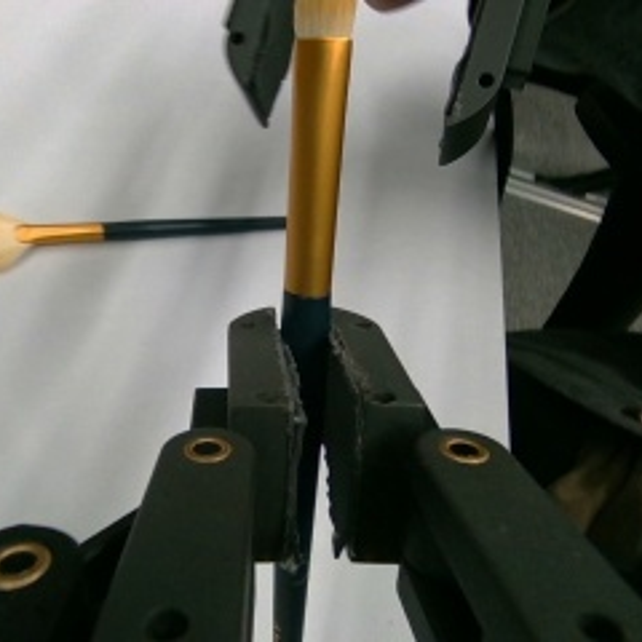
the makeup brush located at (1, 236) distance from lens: 23.7 centimetres
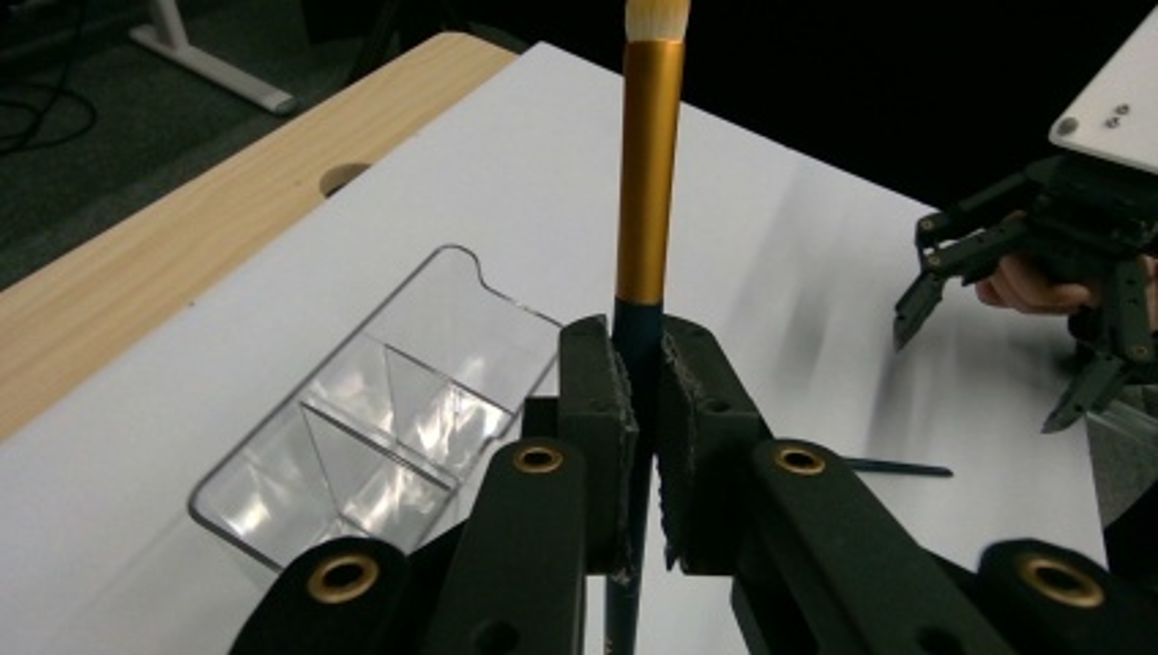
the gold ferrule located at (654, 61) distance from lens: 7.9 centimetres
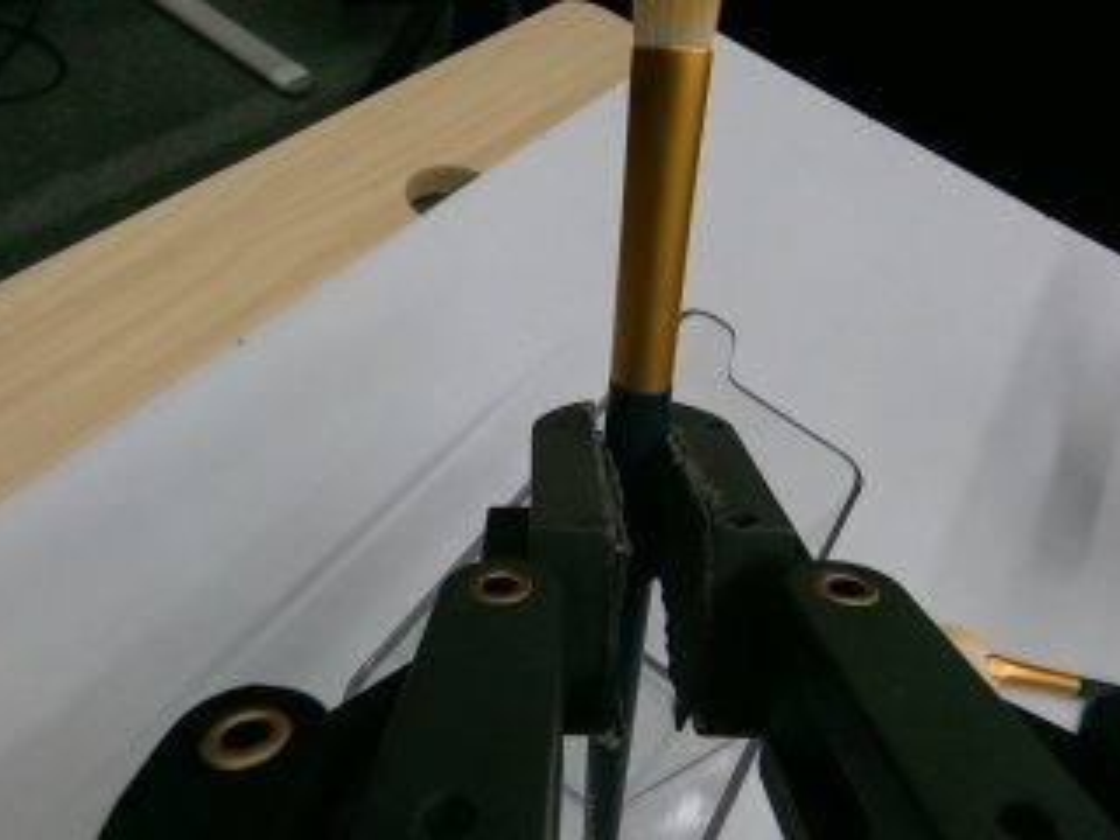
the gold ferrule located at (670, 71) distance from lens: 7.8 centimetres
